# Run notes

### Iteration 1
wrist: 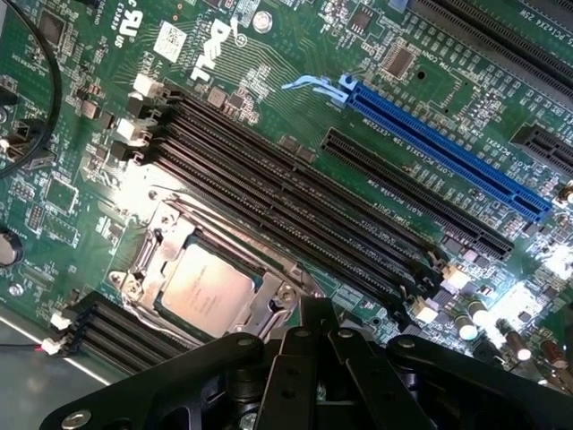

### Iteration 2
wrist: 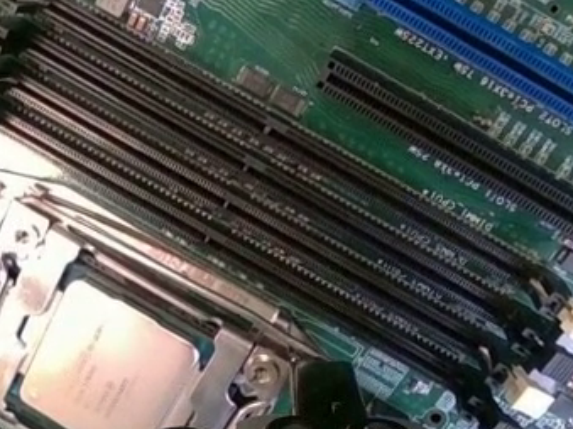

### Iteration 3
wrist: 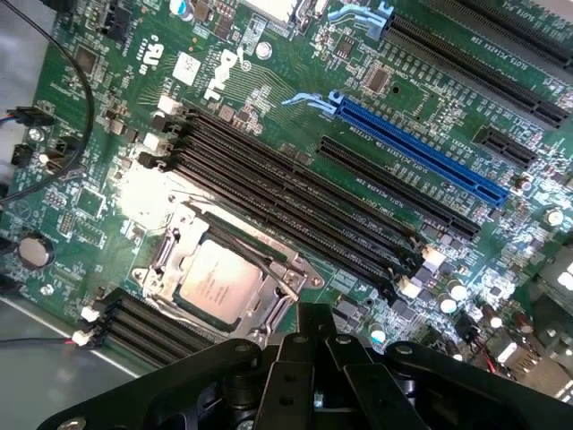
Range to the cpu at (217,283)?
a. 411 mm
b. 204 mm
b.
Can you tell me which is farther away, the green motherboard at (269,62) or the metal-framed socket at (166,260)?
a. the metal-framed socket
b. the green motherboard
a.
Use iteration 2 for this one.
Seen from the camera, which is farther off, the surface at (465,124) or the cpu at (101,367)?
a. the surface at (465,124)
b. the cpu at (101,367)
b.
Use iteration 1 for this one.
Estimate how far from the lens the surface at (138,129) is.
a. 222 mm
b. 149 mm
b.
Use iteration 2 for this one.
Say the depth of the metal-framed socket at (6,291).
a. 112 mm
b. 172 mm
b.
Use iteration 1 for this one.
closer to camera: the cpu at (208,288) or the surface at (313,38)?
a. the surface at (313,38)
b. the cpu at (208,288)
a.
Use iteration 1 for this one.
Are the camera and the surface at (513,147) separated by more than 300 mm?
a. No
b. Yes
a.
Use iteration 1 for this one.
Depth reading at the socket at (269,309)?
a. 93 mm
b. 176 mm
b.
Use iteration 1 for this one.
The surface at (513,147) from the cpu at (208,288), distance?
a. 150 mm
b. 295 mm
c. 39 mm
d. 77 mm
a.
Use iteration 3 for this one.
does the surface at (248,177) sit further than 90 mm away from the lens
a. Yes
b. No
a.
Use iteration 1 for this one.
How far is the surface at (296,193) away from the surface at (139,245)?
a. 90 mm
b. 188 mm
a.
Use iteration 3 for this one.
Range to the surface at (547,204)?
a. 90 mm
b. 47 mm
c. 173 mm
c.
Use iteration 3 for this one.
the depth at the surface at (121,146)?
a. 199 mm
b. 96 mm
a.
